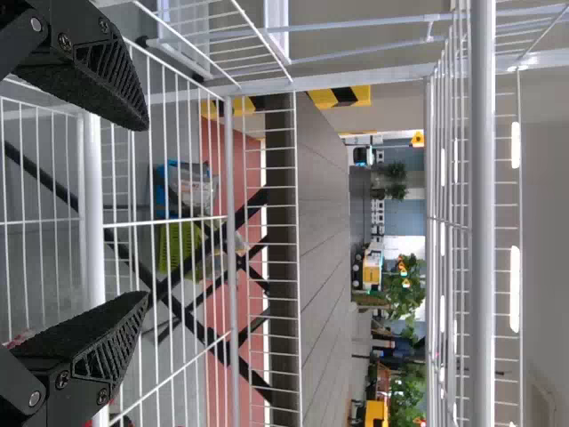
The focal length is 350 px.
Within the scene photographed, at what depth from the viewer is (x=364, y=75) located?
17.69 inches

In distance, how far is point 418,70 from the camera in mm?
431
